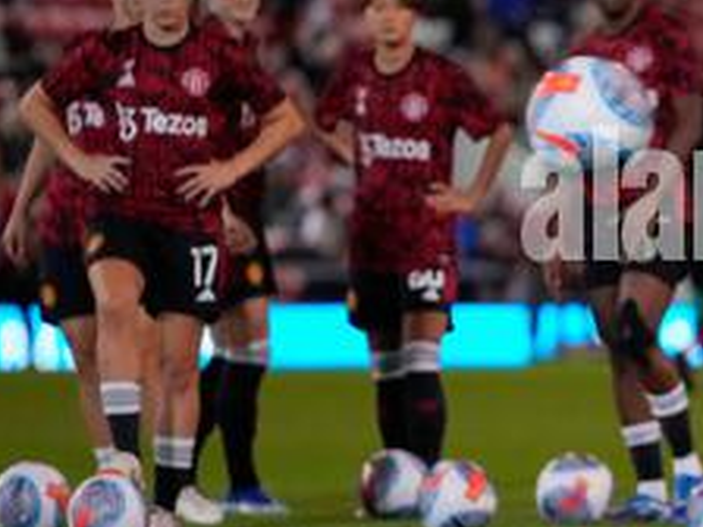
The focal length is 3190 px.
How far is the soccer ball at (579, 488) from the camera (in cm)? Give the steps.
Edges: (534, 488), (614, 488)
Real size ≈ 34.2 cm
Size in the image = 614 − 534 = 80 px
Distance = focal length × real size / size in the image = 3190 × 34.2 / 80 = 1363.7 cm
